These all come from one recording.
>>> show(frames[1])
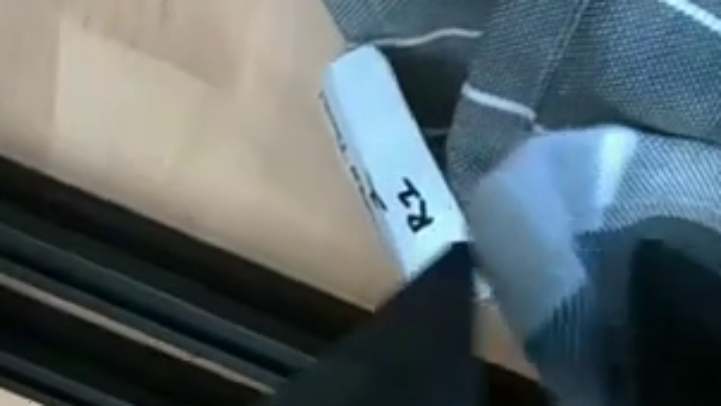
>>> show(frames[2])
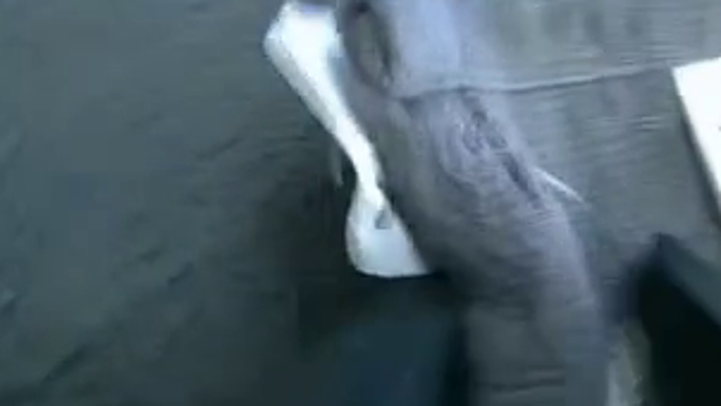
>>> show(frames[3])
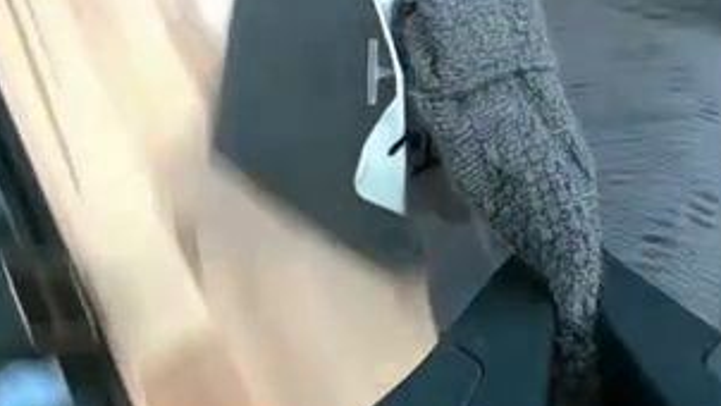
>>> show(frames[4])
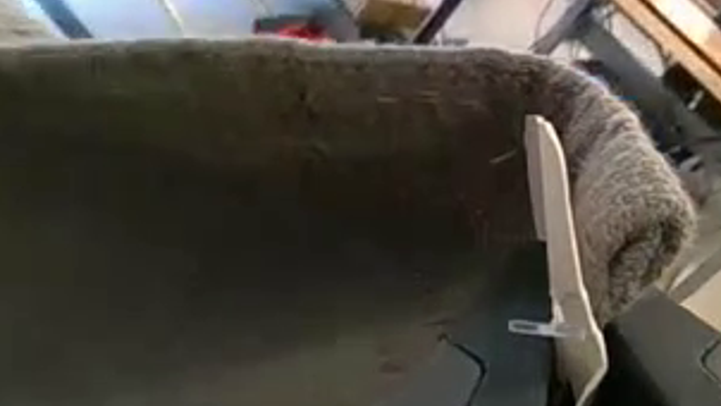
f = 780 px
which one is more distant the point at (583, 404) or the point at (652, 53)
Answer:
The point at (652, 53)
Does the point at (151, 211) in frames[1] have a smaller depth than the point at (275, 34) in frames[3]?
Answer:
Yes
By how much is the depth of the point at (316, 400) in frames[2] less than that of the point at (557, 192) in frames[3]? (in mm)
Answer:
28 mm
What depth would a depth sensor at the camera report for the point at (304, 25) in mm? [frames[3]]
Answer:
426 mm
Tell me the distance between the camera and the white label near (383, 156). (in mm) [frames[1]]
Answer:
118 mm
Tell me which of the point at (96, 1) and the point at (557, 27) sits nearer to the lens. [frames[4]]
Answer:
The point at (96, 1)
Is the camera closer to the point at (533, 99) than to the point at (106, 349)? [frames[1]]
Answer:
Yes
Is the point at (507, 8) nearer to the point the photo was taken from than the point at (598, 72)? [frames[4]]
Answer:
No
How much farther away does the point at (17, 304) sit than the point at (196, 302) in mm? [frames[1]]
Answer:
32 mm
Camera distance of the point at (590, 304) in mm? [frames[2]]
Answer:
91 mm
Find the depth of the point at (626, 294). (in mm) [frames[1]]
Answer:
99 mm
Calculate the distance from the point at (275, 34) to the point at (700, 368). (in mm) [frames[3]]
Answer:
387 mm
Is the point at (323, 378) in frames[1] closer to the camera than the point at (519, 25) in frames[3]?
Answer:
Yes
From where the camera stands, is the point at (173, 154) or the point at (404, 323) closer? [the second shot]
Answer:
The point at (404, 323)
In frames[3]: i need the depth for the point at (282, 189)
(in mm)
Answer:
410 mm
